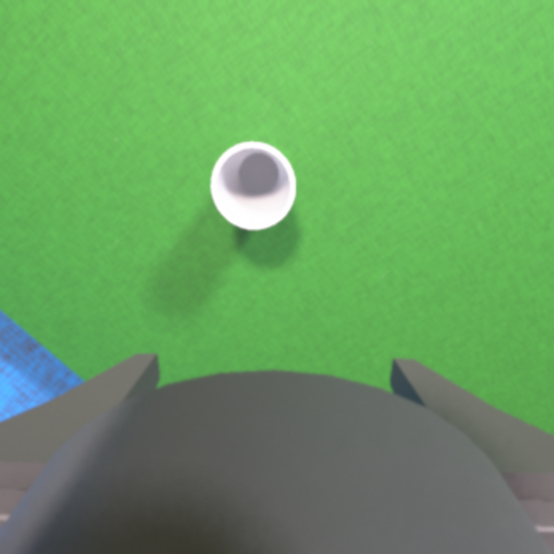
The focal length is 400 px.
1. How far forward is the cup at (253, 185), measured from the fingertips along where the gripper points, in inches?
13.7 in in the pointing direction.
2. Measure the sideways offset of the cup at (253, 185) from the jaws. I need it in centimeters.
2.7 cm to the left or so.
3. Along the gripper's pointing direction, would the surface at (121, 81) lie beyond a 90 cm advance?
No
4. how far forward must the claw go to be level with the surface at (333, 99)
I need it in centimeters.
Approx. 34.9 cm.
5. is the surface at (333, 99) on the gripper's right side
Yes
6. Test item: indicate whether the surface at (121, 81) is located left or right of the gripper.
Pretty sure it's left.
